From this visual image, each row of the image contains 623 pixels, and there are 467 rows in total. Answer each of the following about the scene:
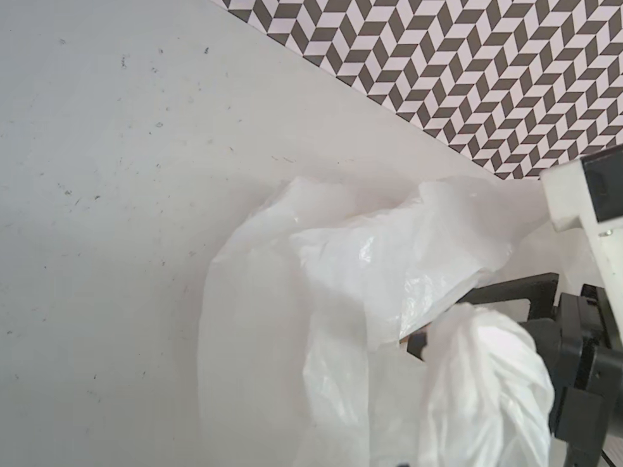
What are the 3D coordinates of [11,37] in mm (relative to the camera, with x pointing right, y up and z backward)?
(-214, 135, -370)

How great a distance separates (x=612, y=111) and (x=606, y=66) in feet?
0.249

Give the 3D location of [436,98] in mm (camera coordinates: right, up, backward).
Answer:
(188, 185, -602)

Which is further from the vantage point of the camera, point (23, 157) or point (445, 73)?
point (445, 73)

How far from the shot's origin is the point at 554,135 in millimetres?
616

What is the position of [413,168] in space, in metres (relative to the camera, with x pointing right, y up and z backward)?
(0.136, 0.077, -0.532)

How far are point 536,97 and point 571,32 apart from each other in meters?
0.091

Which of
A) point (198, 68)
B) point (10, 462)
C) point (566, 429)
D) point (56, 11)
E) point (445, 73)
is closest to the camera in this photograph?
point (566, 429)

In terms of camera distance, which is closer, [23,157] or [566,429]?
[566,429]

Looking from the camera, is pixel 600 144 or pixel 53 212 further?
pixel 600 144

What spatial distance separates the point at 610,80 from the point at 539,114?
10.5 cm

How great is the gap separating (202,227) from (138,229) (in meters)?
0.042

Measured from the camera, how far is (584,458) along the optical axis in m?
0.177

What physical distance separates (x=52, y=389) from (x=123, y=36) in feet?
1.012

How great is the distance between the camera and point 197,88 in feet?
1.415

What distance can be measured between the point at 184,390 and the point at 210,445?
0.033 m

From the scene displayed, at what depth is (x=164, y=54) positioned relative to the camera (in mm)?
441

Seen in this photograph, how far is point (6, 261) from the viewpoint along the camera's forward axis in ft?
0.879

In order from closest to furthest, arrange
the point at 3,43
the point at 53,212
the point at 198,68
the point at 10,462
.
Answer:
the point at 10,462 → the point at 53,212 → the point at 3,43 → the point at 198,68

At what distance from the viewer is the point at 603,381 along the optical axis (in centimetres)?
17.5

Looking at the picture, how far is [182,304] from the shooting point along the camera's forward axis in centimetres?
29.3

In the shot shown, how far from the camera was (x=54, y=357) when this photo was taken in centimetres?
24.8

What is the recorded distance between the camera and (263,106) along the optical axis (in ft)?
1.517
